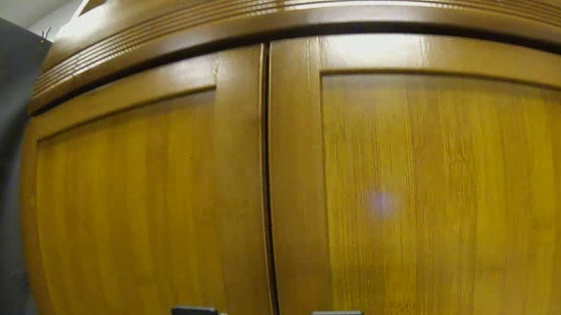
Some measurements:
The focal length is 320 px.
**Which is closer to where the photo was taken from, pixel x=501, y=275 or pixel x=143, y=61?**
pixel x=501, y=275

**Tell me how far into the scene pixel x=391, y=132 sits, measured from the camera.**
approx. 17.1 centimeters

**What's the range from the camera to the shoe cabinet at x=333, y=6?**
approx. 19.4 centimeters

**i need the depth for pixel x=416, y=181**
approx. 16.4 centimeters

